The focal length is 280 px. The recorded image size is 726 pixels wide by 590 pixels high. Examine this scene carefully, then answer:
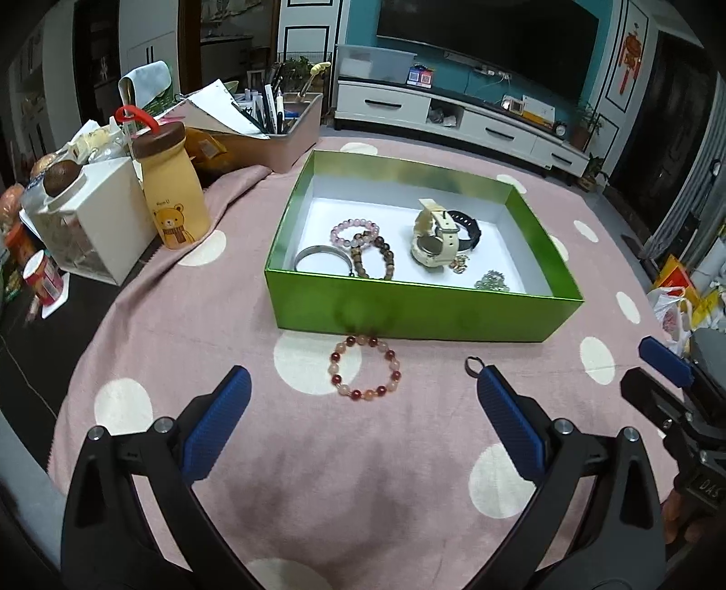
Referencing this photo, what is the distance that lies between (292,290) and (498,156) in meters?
2.137

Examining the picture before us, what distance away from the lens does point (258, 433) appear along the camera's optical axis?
0.580ft

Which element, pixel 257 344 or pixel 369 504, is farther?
pixel 257 344

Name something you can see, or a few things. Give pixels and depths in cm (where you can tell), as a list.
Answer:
- silver bangle (318, 254)
- small dark ring (472, 364)
- small red jar (43, 277)
- white container (91, 223)
- black watch (470, 232): 35.1 cm
- yellow bear bottle (170, 191): 23.2 cm

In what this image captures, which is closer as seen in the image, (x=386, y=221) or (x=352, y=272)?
(x=352, y=272)

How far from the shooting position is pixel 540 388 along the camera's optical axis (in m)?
0.223

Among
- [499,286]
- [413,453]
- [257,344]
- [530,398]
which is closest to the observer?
[530,398]

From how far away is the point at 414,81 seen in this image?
1.458m

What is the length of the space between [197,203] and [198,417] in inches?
11.16

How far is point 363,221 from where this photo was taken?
33.3cm

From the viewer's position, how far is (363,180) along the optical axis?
343 mm

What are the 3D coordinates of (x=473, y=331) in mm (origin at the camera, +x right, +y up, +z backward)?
(98, -38, -233)

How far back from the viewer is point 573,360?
9.68 inches

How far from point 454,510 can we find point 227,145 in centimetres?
50.8

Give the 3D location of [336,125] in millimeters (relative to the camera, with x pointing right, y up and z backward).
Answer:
(-184, 1121, -1695)

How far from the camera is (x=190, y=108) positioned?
0.242 meters

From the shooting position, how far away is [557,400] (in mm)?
214

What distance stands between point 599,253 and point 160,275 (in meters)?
0.717
